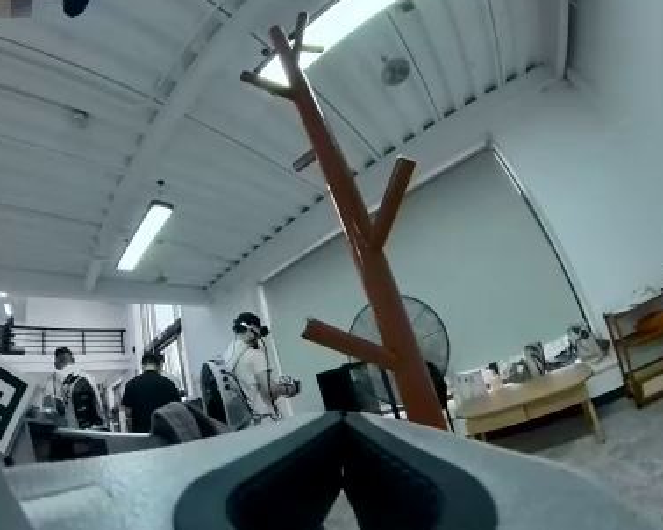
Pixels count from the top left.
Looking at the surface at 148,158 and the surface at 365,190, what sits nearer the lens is the surface at 148,158.
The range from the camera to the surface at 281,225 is three hundred forty-two centimetres.
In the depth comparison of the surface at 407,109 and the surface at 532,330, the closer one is the surface at 532,330.
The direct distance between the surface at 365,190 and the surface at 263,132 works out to one hundred twenty-five centimetres.
